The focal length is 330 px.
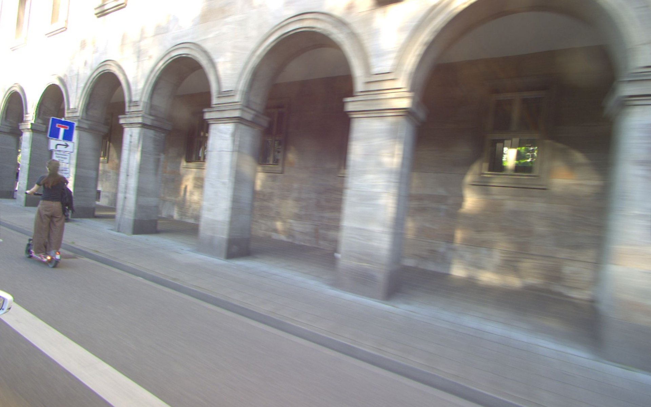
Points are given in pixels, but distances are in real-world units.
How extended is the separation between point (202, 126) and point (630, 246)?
1504 centimetres

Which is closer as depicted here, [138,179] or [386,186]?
[386,186]

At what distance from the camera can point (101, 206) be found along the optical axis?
16.3 metres

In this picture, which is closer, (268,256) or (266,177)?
(268,256)

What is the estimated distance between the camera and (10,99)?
1439 cm

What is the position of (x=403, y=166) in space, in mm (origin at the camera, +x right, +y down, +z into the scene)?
(1244, -724, 5424)

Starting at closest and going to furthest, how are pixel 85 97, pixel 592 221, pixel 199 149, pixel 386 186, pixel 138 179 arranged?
pixel 386 186 < pixel 592 221 < pixel 138 179 < pixel 85 97 < pixel 199 149

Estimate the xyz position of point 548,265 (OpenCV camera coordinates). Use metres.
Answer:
(4.69, 1.08, 7.08)

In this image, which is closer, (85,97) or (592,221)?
(592,221)

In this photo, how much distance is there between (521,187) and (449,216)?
166cm

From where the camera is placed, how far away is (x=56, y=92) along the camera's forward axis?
1268 centimetres

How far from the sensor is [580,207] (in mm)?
6862

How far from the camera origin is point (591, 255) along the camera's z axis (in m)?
6.76

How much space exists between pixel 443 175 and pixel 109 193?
15.7 metres

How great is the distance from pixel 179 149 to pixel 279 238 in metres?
6.31

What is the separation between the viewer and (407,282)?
6834 millimetres

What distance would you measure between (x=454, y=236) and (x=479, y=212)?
0.79 meters

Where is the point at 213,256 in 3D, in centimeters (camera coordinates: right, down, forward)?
(-248, 92, 733)

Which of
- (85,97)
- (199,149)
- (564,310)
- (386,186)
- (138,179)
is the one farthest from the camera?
(199,149)

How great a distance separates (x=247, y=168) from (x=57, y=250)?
365 cm

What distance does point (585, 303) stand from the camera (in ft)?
21.9

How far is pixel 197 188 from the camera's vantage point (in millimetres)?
13036

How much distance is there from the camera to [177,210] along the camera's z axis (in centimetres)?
1360
